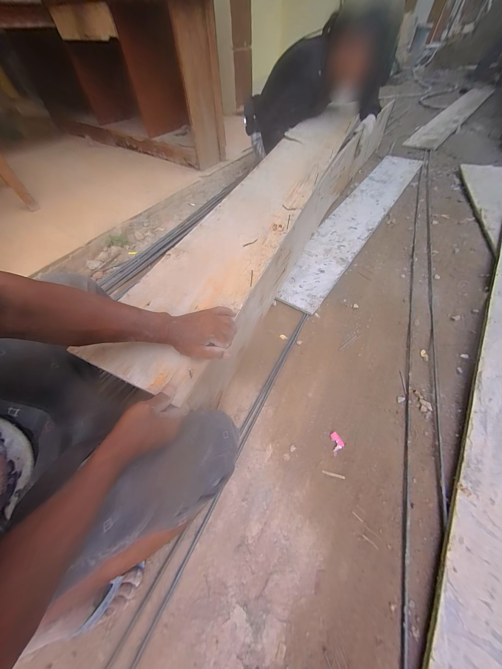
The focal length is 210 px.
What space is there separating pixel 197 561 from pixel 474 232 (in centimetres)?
168.7

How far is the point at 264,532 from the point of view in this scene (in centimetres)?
46.1

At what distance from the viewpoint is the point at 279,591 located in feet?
1.357

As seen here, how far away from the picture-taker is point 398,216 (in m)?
1.151

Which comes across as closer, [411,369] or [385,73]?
[411,369]

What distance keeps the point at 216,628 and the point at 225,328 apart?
54.8 cm

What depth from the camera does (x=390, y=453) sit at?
1.769 ft

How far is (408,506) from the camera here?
483 mm

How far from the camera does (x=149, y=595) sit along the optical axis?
41.5 cm

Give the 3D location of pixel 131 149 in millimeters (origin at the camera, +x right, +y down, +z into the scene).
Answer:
(-907, -1403, 1619)

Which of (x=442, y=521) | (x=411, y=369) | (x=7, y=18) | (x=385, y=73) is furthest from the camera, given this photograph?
(x=7, y=18)

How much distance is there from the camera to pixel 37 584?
7.56 inches

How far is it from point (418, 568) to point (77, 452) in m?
0.667

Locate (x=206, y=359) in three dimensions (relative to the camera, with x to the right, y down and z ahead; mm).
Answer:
(-80, 46, 388)

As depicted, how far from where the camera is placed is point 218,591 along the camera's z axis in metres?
0.416

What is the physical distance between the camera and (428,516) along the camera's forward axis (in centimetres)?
47.1

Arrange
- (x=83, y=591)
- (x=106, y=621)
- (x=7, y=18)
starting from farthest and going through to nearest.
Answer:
(x=7, y=18) → (x=106, y=621) → (x=83, y=591)

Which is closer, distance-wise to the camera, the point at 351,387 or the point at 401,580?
the point at 401,580

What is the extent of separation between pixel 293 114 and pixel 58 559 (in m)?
1.707

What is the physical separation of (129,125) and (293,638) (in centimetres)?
258.8

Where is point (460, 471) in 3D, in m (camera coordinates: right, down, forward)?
(0.487, 0.318, 0.496)

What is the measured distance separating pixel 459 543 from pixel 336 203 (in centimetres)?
142.0

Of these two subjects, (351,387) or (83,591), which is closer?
(83,591)
